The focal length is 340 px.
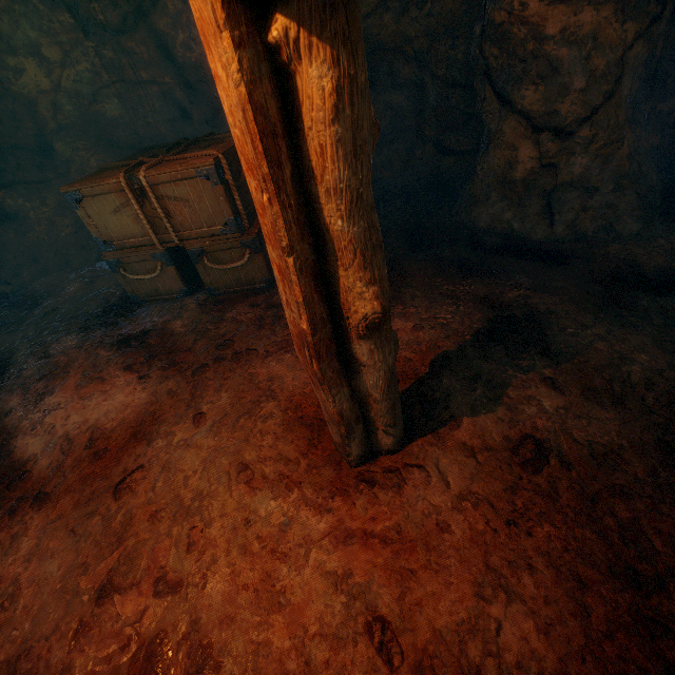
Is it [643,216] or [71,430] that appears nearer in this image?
[71,430]

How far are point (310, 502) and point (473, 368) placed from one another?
1.75 m

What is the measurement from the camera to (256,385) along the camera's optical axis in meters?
3.36

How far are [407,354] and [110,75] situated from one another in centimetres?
797

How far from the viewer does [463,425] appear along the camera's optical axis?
8.48 feet

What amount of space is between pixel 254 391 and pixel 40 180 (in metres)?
7.27

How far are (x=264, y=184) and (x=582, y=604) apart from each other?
2502 millimetres

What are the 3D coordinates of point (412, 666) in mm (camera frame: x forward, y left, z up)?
(1649, -369, -1606)

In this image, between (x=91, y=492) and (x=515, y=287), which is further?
(x=515, y=287)

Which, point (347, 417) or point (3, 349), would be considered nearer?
point (347, 417)

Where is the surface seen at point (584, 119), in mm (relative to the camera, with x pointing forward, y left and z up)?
(3697, -2709, 2386)

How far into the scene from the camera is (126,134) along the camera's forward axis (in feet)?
23.1

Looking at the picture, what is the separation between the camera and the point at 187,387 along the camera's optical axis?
11.5ft

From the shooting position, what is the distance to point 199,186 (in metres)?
3.90

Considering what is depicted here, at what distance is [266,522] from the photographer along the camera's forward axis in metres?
2.25

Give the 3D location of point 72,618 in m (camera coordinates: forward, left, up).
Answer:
(2.05, 1.61, -1.71)

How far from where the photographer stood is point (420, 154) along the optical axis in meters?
6.23

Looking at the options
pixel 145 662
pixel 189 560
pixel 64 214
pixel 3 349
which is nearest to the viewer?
pixel 145 662

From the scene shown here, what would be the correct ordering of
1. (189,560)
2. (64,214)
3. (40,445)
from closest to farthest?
(189,560) → (40,445) → (64,214)

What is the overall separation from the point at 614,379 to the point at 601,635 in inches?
69.9

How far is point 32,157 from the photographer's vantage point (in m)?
6.80

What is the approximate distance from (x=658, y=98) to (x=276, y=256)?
7.14 m

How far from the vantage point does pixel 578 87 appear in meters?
3.62
